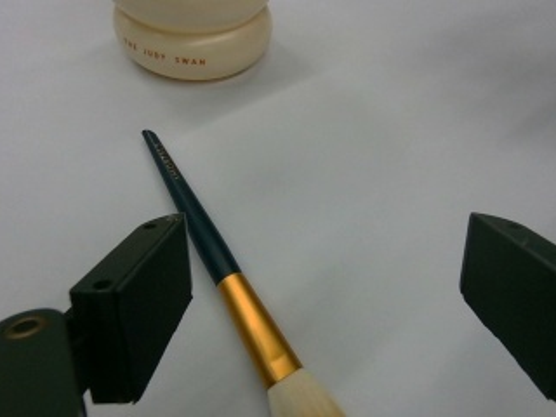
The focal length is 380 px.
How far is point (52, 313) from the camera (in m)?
0.065
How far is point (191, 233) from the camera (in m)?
0.172
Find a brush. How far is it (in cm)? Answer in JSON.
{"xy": [228, 275], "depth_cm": 15.7}
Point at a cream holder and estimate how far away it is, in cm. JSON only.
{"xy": [193, 39], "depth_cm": 21.6}
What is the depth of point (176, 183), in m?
0.186
